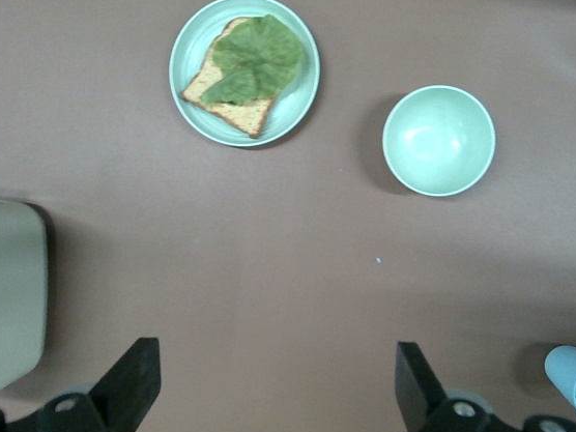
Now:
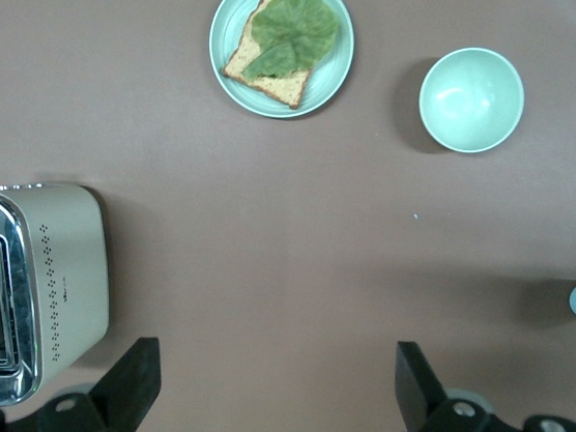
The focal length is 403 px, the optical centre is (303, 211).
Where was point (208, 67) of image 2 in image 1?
[168, 90]
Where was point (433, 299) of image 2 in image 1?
[393, 352]
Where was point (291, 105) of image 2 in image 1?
[250, 133]
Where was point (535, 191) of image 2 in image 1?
[508, 241]
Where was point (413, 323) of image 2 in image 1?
[370, 377]
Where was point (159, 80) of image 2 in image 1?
[118, 100]
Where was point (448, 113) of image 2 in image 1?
[416, 152]
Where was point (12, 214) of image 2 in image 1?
out of view
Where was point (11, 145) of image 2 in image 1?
out of view
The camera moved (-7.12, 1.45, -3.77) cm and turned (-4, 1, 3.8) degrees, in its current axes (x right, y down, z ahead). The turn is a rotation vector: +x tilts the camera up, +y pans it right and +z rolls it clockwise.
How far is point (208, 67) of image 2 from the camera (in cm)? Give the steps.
Same point in image 1: (168, 90)
Lens distortion: small
Corrected for the turn = (168, 90) rotated by (4, -1, -3.8) degrees = (148, 68)
Shift in x = 148 - 208 = -60 px
Pixels from centre = 148 - 303 = -155 px
Depth = (focal length · move right - pixels from centre · move ahead) / shift = (403 · (-7.12) - (-155) · (-3.77)) / (-60) = (-2869.36 - 584.35) / (-60) = -3453.71 / (-60) = 57.6 cm
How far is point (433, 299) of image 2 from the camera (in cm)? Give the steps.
Same point in image 1: (393, 352)
Lens distortion: small
Corrected for the turn = (393, 352) rotated by (4, -1, -3.8) degrees = (392, 315)
Shift in x = 392 - 433 = -41 px
Pixels from centre = 392 - 303 = 89 px
Depth = (focal length · move right - pixels from centre · move ahead) / shift = (403 · (-7.12) - 89 · (-3.77)) / (-41) = (-2869.36 - (-335.53)) / (-41) = -2533.83 / (-41) = 61.8 cm
